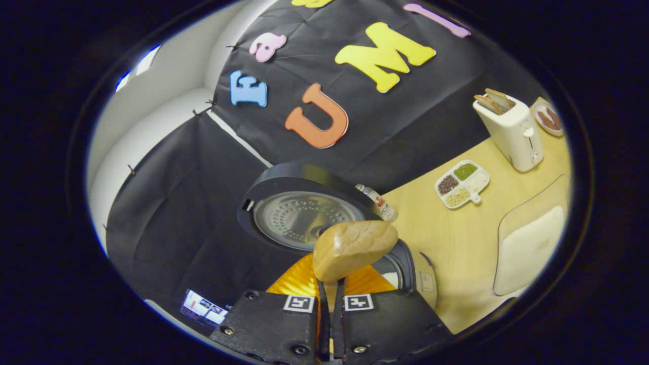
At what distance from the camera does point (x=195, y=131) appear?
The z-distance from the camera to point (x=195, y=131) is 82.8 cm.
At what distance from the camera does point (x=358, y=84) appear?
The z-distance from the camera to point (x=358, y=84) is 53.0 cm.
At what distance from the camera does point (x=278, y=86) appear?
The z-distance from the camera to point (x=278, y=86) is 60.5 cm.
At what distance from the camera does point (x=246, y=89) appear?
The z-distance from the camera to point (x=246, y=89) is 63.3 cm.
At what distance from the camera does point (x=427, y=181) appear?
The z-distance from the camera to point (x=427, y=181) is 53.7 cm.
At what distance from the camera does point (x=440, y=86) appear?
The z-distance from the camera to point (x=440, y=86) is 37.5 cm.
